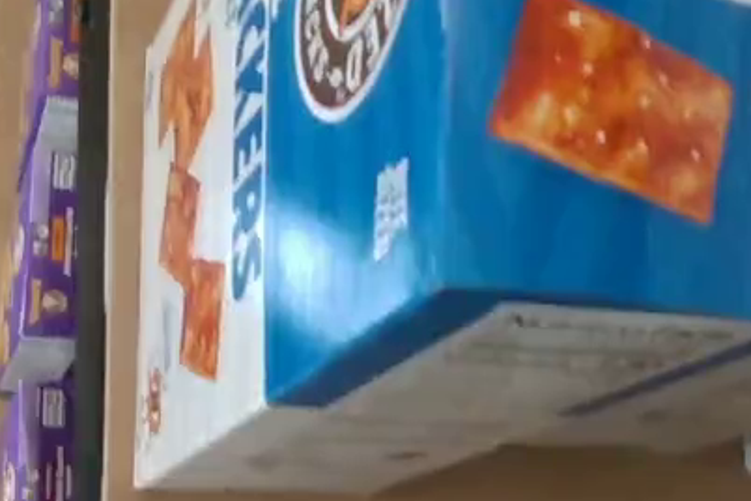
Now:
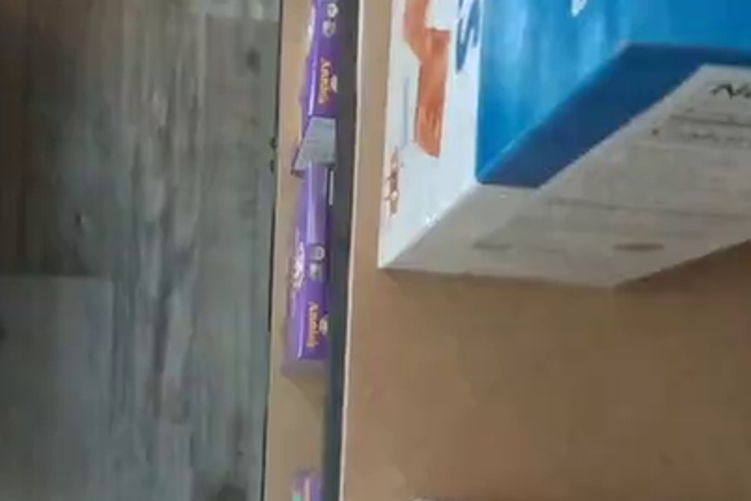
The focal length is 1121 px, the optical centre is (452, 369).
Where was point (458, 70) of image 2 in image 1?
[236, 299]
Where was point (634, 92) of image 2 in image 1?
[437, 324]
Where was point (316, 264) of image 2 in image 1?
[29, 487]
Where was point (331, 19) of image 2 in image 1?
[43, 240]
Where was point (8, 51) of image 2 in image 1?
out of view
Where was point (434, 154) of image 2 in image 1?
[208, 376]
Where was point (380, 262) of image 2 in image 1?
[136, 482]
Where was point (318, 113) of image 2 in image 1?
[31, 332]
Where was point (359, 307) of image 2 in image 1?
out of view
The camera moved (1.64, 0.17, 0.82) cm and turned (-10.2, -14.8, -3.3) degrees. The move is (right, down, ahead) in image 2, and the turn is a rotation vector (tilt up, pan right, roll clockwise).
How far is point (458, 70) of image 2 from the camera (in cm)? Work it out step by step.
Same point in image 1: (236, 299)
Lens distortion: small
Without the rotation = (236, 299) rotated by (10.2, 14.8, 3.3) degrees = (537, 92)
Disparity in x = 537 − 458 = 79 px
Pixels from centre = 537 − 452 = 85 px
Depth = (focal length × move right − pixels from centre × move ahead) ÷ disparity = (1121 × 1.64 − 85 × 0.82) ÷ 79 = (1838.44 − 69.7) ÷ 79 = 1768.74 ÷ 79 = 22.4 cm
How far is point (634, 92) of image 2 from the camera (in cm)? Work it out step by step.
Same point in image 1: (437, 324)
Lens distortion: small
Without the rotation = (437, 324) rotated by (10.2, 14.8, 3.3) degrees = (745, 123)
Disparity in x = 745 − 634 = 111 px
Pixels from centre = 745 − 452 = 293 px
Depth = (focal length × move right − pixels from centre × move ahead) ÷ disparity = (1121 × 1.64 − 293 × 0.82) ÷ 111 = (1838.44 − 240.26) ÷ 111 = 1598.18 ÷ 111 = 14.4 cm
